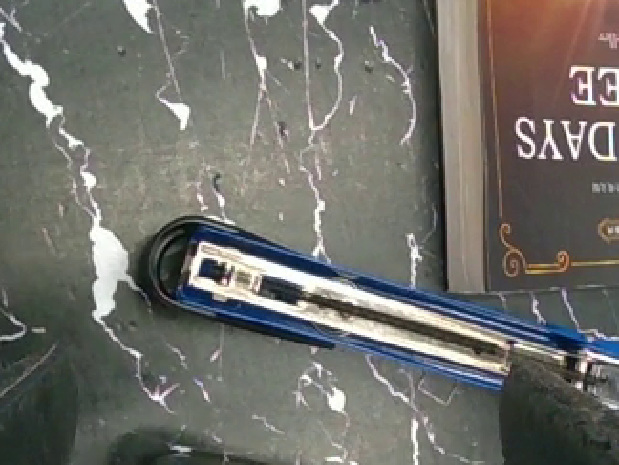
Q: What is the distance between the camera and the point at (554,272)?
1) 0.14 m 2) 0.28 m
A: 2) 0.28 m
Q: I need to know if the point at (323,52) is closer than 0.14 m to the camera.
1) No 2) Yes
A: 1) No
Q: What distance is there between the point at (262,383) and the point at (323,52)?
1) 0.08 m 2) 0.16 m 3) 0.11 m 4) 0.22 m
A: 3) 0.11 m
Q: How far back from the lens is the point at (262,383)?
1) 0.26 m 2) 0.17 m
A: 1) 0.26 m
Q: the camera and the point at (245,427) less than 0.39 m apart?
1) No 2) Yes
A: 2) Yes
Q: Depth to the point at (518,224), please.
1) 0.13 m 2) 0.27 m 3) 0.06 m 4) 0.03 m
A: 2) 0.27 m
